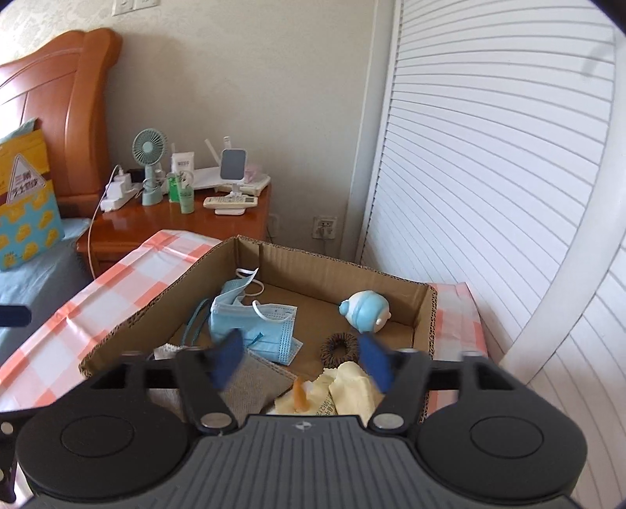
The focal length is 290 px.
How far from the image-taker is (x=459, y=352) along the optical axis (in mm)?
312

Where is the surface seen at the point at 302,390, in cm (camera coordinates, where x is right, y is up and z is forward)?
(-0.1, -10.1, 22.7)

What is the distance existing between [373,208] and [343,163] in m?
0.179

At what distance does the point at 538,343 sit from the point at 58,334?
0.573 meters

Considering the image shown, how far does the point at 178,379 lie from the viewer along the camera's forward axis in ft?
0.235

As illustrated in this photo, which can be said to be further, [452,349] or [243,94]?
[243,94]

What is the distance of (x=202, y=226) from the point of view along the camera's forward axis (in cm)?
64.5

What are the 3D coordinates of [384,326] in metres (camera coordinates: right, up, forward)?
(0.095, -0.068, 0.333)

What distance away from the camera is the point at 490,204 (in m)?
0.366

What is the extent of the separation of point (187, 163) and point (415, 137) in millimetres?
548

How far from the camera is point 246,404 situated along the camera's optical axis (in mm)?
210

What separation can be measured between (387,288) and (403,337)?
0.061m

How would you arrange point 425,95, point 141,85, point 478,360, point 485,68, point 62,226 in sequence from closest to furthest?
point 478,360
point 485,68
point 425,95
point 62,226
point 141,85

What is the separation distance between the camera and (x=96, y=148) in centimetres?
63.0

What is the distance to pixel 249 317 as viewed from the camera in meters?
0.272

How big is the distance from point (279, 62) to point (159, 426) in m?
0.940

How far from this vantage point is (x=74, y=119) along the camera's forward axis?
1.844 feet

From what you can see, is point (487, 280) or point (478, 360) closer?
point (478, 360)

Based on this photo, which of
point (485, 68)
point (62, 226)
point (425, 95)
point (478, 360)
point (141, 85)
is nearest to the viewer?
point (478, 360)

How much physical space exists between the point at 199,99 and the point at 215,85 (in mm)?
70

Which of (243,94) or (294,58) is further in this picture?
(243,94)

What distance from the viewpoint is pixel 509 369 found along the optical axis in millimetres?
265

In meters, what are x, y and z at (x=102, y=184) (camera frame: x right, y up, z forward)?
(-0.602, 0.253, 0.697)
